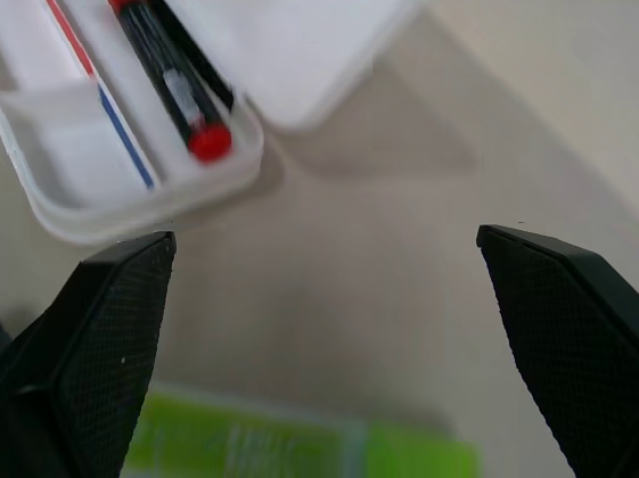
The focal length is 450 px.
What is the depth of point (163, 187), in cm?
17.8
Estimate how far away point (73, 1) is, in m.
0.243
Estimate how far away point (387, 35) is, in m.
0.160
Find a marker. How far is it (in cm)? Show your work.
Location: (189, 105)
Edges: (147, 72), (181, 53)
Apparent span = sqrt((181 - 147)^2 + (72 - 53)^2) = 39 px
True span: about 1.7 cm
Depth = focal length * true span / apparent span = 450 * 1.7 / 39 = 19.6 cm
